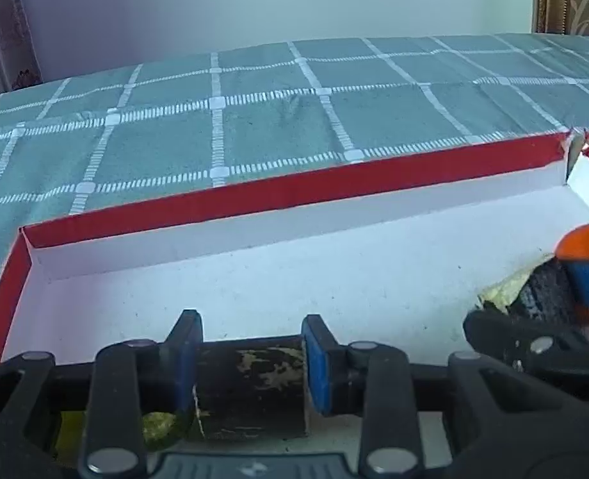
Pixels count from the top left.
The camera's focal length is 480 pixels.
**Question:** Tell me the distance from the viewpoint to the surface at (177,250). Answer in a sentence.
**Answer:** Its depth is about 0.230 m.

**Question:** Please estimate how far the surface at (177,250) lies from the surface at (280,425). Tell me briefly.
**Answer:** 0.120 m or so.

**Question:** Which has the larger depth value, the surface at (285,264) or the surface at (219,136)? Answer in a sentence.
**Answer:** The surface at (219,136) is further.

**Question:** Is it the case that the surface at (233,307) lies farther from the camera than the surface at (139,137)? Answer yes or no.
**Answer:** No

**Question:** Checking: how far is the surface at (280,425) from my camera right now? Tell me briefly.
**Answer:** 0.134 m or so.

